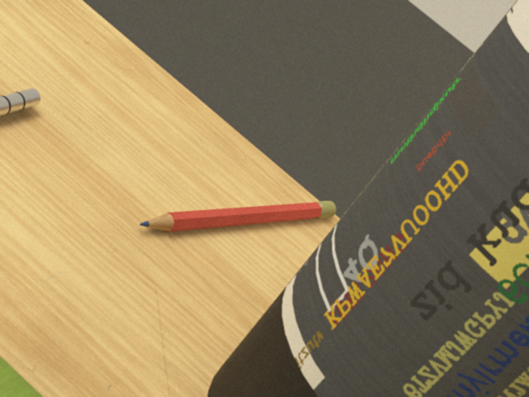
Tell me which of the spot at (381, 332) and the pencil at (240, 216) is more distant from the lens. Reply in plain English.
The pencil at (240, 216), by depth.
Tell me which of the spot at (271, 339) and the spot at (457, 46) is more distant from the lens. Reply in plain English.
The spot at (457, 46), by depth.
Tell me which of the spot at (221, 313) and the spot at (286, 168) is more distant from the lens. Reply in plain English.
The spot at (286, 168), by depth.
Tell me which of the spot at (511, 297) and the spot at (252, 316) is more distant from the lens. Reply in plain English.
The spot at (252, 316), by depth.
